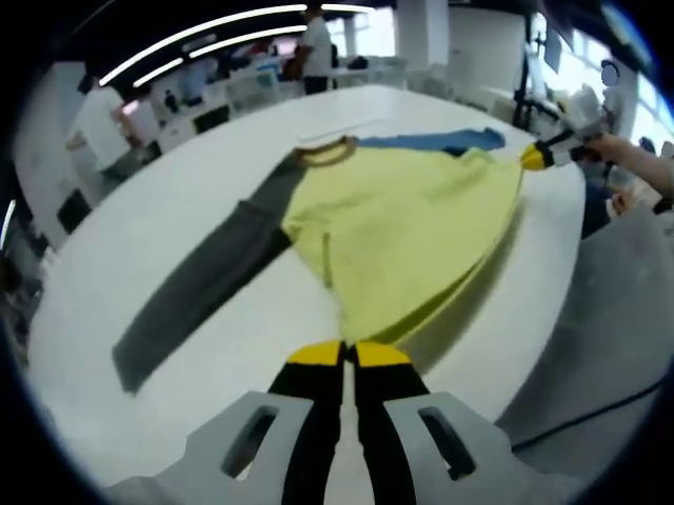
**Tell me the distance between the camera and the white round table @ <157, 200>. (in mm) Number only.**
392

**Taking the point at <245, 293> as the reference, how far behind it is the point at <289, 85> in depth? (in mm) Number only.**
1595

**Given the point at <503, 146> and the point at <184, 239>, return the one closer to the camera.**
point at <184, 239>

**Based on this photo, what's the distance between the white round table @ <157, 200> and the point at <180, 394>? (in mm) Number only.**
468

